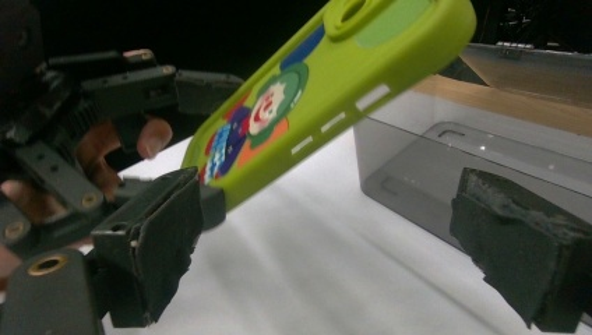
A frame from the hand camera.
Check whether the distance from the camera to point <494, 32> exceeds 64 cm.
Yes

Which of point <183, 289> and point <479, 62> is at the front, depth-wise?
Point <183, 289>

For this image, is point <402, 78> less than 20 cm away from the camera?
Yes

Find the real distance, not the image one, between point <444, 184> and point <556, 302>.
Around 16.9 cm

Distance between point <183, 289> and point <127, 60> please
Around 19.6 cm

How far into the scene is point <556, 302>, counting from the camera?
Around 6.1 cm

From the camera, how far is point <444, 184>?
Around 22.0 cm

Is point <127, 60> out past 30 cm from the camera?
No

